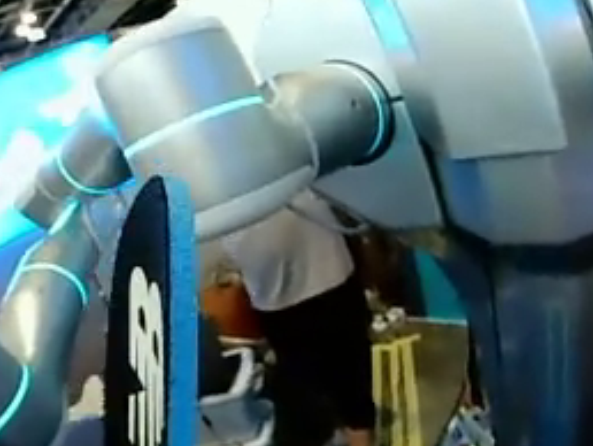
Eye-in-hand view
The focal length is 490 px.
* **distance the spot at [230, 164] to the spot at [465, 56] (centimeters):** 23
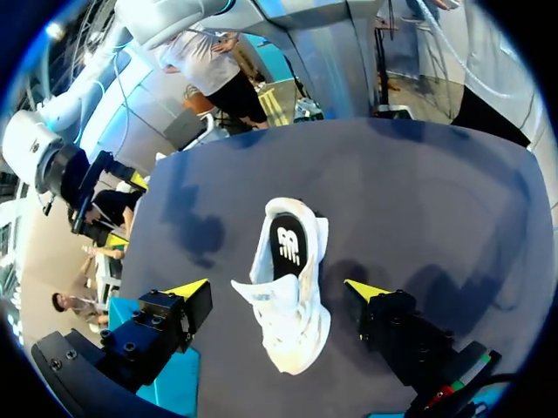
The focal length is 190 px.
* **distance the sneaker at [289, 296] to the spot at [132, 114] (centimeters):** 213
